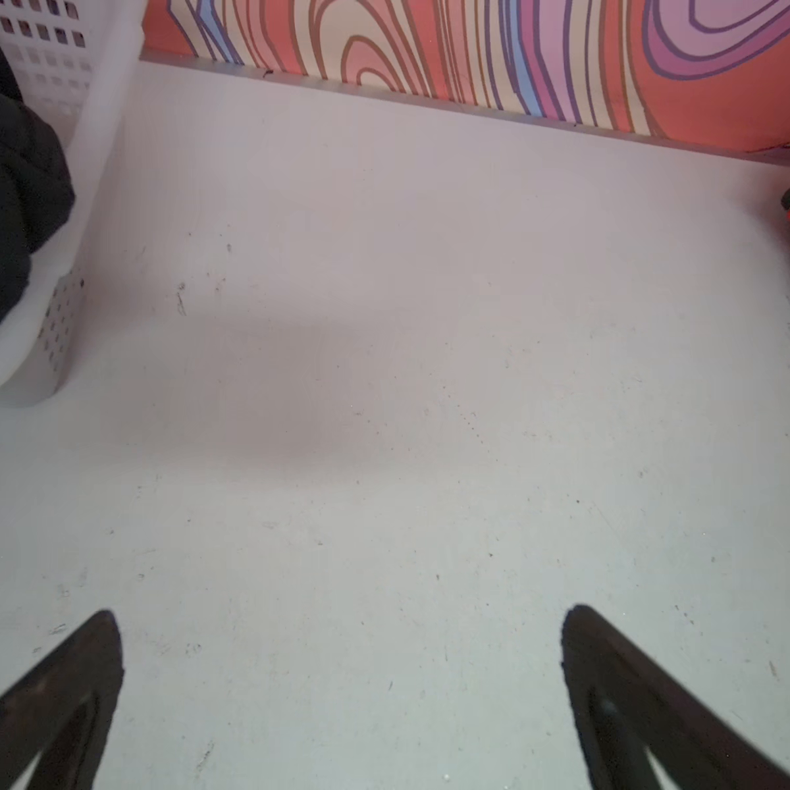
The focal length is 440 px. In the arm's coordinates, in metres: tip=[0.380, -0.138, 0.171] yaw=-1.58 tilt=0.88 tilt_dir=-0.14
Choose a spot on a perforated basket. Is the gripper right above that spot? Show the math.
Perforated basket: at (70, 45)
Where the gripper would land: (279, 613)
Offset right in the picture ≈ -0.142 m
Offset up in the picture ≈ 0.289 m
Picture right, in the arm's axes = (cos(yaw), sin(yaw)) = (cos(-1.58), sin(-1.58)) = (-0.009, -1.000)
Picture up, in the arm's axes = (-sin(yaw), cos(yaw)) = (1.000, -0.009)
Move = offset right × picture right + offset up × picture up = -0.142 × (-0.009, -1.000) + 0.289 × (1.000, -0.009) = (0.290, 0.139) m
Target = tip + move = (0.380, -0.138) + (0.290, 0.139) = (0.670, 0.001) m
Length of the move = √(0.290² + 0.139²) = 0.322 m
Lined up (within 0.02 m)? 0.322 ≥ 0.02, so no
